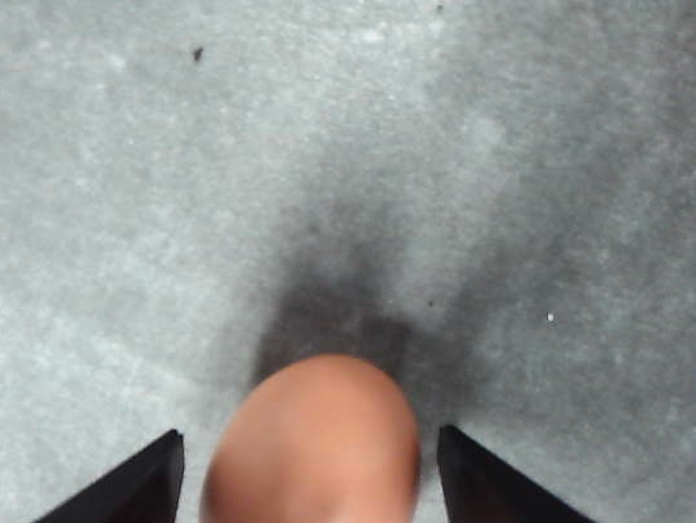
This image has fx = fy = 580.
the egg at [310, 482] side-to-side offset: Left: 0.1 centimetres.
